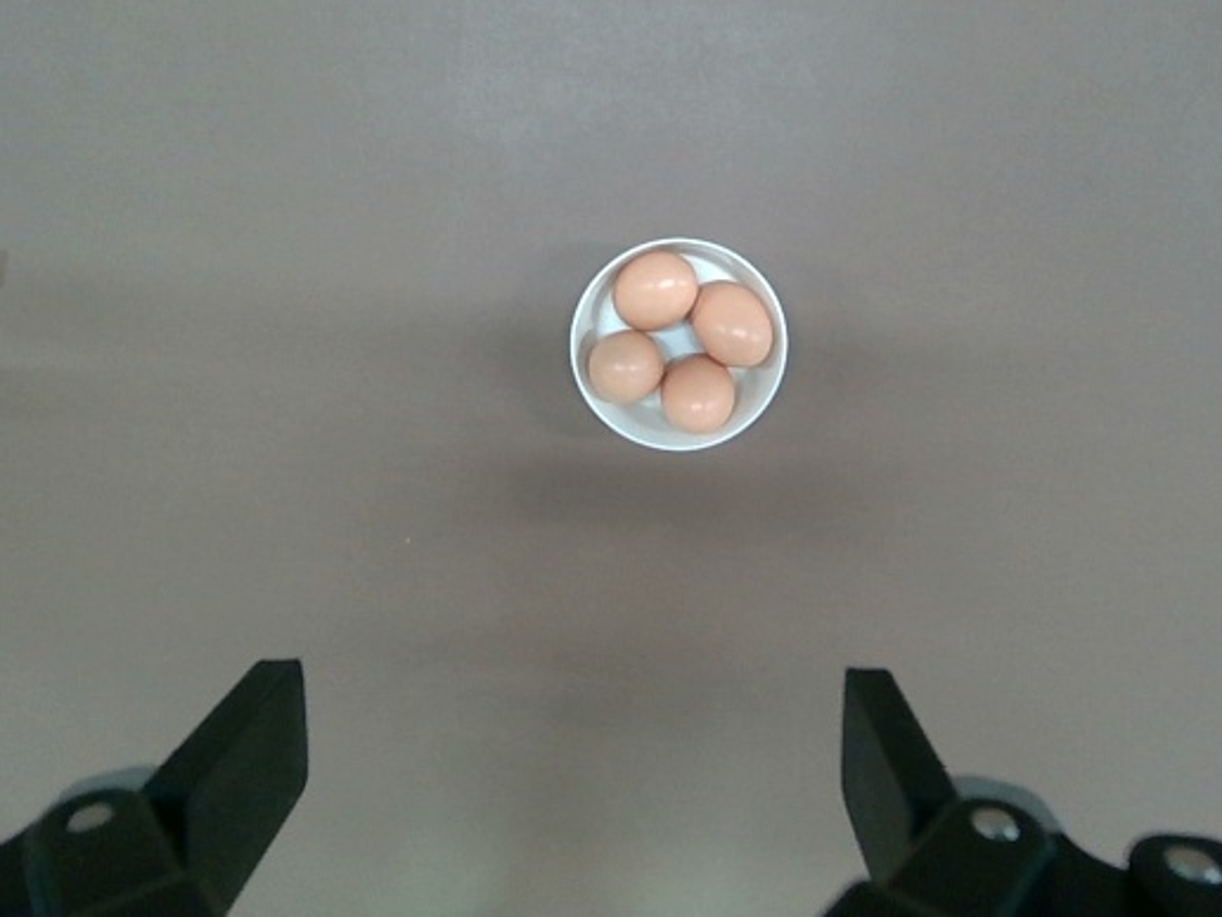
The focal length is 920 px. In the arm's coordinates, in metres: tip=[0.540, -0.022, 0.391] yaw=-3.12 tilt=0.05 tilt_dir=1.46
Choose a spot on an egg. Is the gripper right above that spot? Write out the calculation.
Egg: pixel (654, 290)
Going straight down, the gripper lands at: (621, 354)
Error right in the picture ~ 0.019 m
Error up in the picture ~ 0.035 m
Picture right, in the arm's axes = (cos(yaw), sin(yaw)) = (cos(-3.12), sin(-3.12)) = (-1.000, -0.022)
Picture up, in the arm's axes = (-sin(yaw), cos(yaw)) = (0.022, -1.000)
Move = error right * picture right + error up * picture up = 0.019 * (-1.000, -0.022) + 0.035 * (0.022, -1.000) = (-0.018, -0.035) m
Target = tip + move = (0.540, -0.022) + (-0.018, -0.035) = (0.522, -0.057) m
Length of the move = sqrt((-0.018)**2 + (-0.035)**2) = 0.039 m
Lined up (within 0.02 m)? 0.039 >= 0.02, so no
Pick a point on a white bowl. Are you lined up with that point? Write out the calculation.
White bowl: pixel (645, 425)
Going straight down, the gripper lands at: (621, 354)
Error right in the picture ~ 0.012 m
Error up in the picture ~ -0.042 m
Picture right, in the arm's axes = (cos(yaw), sin(yaw)) = (cos(-3.12), sin(-3.12)) = (-1.000, -0.022)
Picture up, in the arm's axes = (-sin(yaw), cos(yaw)) = (0.022, -1.000)
Move = error right * picture right + error up * picture up = 0.012 * (-1.000, -0.022) + (-0.042) * (0.022, -1.000) = (-0.013, 0.042) m
Target = tip + move = (0.540, -0.022) + (-0.013, 0.042) = (0.527, 0.020) m
Length of the move = sqrt((-0.013)**2 + 0.042**2) = 0.044 m
Lined up (within 0.02 m)? 0.044 >= 0.02, so no
